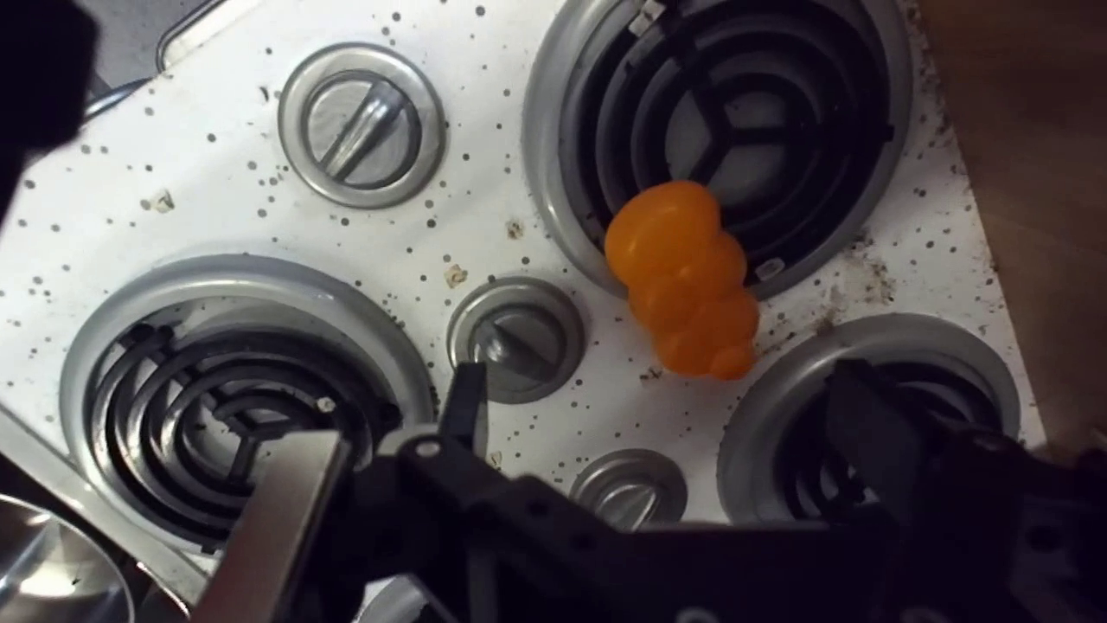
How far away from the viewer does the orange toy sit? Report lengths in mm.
212

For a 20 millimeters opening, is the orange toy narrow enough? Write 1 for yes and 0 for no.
0

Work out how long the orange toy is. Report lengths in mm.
75

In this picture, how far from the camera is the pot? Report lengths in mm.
312

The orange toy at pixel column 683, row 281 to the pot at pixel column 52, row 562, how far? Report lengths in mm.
334

